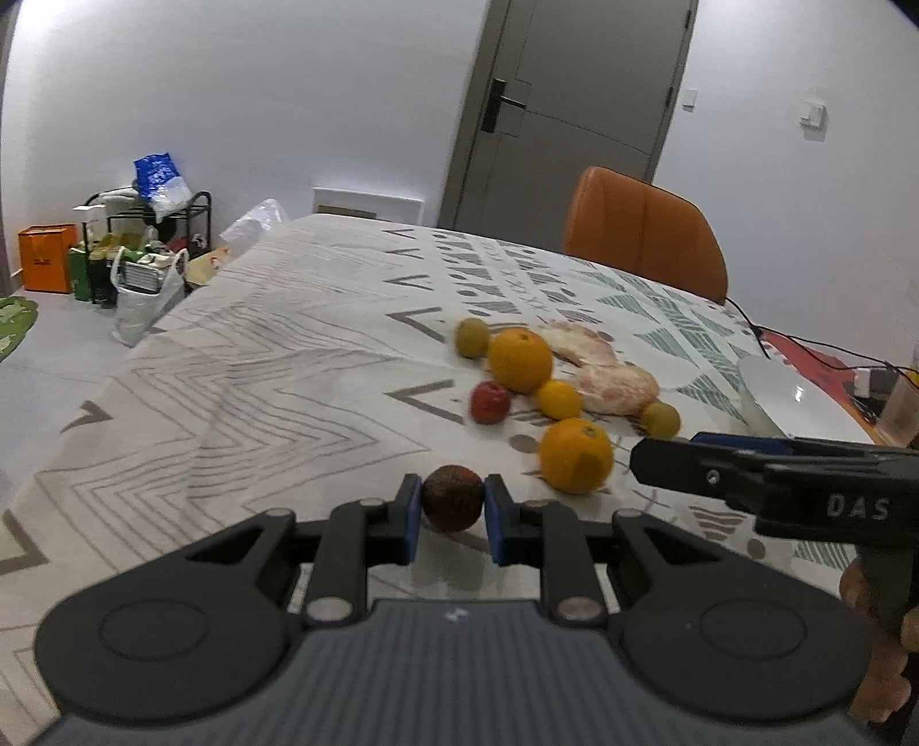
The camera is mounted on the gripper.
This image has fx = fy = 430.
Q1. Is the green fruit at <661, 420> the wrong answer to 'which is more to the right in this image, the green fruit at <661, 420> or the dark red-brown fruit at <451, 490>?'
[A] yes [B] no
A1. B

Q2. Counting the red fruit at <489, 402> and the green fruit at <661, 420>, how many lie further right in the image than the green fruit at <661, 420>: one or none?
[A] one [B] none
A2. B

Q3. Suppose the dark red-brown fruit at <451, 490> and the green fruit at <661, 420> traded spots. Would the dark red-brown fruit at <451, 490> then be farther from the camera than the green fruit at <661, 420>?
[A] yes [B] no
A3. A

